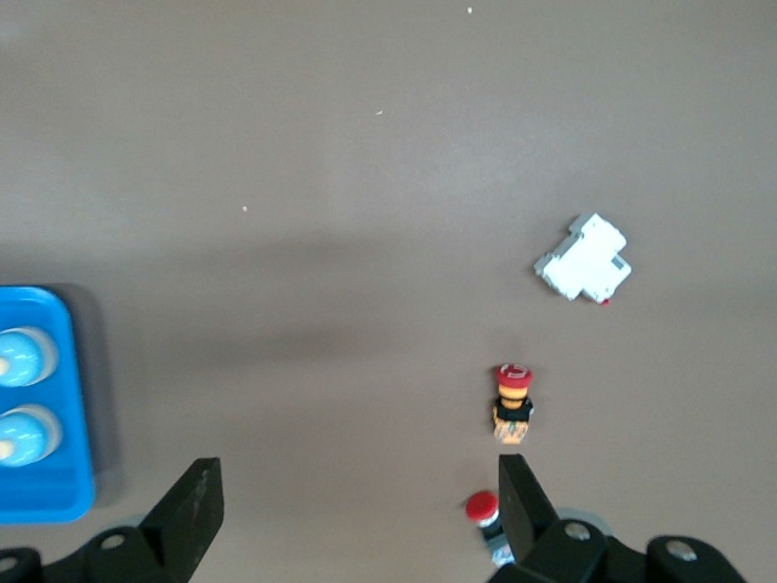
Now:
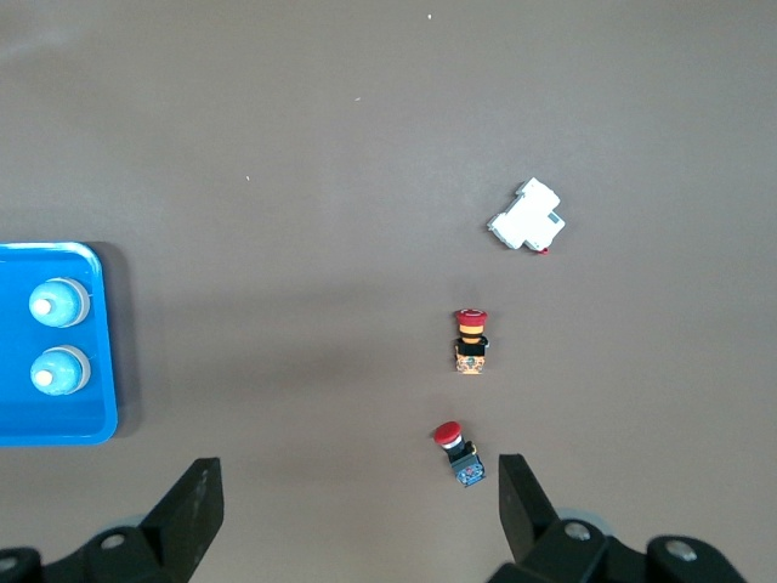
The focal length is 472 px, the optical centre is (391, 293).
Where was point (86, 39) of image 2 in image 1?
[40, 33]
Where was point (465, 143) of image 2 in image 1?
[510, 168]
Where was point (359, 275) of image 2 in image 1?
[380, 324]
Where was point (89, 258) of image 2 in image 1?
[53, 304]
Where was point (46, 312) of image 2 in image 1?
[4, 371]
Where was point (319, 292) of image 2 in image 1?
[332, 343]
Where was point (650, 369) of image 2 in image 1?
[719, 434]
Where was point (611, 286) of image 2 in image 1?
[678, 338]
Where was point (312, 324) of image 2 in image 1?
[323, 381]
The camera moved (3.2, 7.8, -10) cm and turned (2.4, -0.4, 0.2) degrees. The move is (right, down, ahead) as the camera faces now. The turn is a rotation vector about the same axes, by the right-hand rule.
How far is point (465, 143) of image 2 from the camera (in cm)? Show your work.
In image 1: (510, 168)
Lens distortion: small
Corrected for the turn = (510, 168) rotated by (-2.4, 0.4, -0.2) degrees = (512, 188)
Disparity in x = 512 - 465 = 47 px
Pixels from centre = 512 - 391 = 121 px
Depth = (focal length · move right - pixels from centre · move ahead) / disparity = (472 · 3.2 - 121 · (-10)) / 47 = (1510.4 - (-1210)) / 47 = 2720.4 / 47 = 57.9 cm
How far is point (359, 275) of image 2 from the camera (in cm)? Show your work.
In image 1: (380, 324)
Lens distortion: small
Corrected for the turn = (380, 324) rotated by (-2.4, 0.4, -0.2) degrees = (383, 344)
Disparity in y = 344 - 275 = 69 px
Pixels from centre = 344 - 293 = 51 px
Depth = (focal length · move down - pixels from centre · move ahead) / disparity = (472 · 7.8 - 51 · (-10)) / 69 = (3681.6 - (-510)) / 69 = 4191.6 / 69 = 60.7 cm
